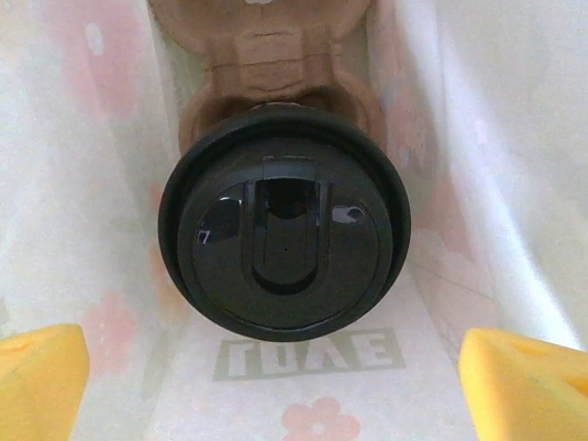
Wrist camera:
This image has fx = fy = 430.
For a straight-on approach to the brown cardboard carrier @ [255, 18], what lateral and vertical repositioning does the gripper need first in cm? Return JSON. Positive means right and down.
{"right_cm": -1.0, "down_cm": -5.5}

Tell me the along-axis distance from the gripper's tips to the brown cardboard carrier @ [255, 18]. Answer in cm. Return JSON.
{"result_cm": 16.5}

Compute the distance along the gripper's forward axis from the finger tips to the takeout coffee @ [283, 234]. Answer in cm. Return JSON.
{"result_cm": 4.8}

